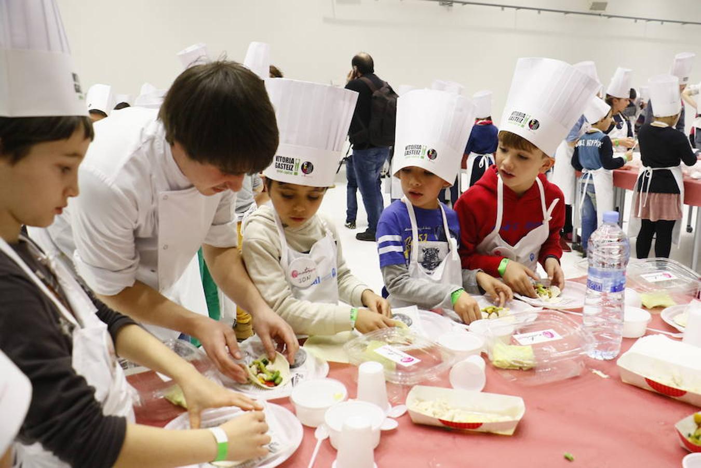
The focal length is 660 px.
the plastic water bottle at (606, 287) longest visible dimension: 1 foot
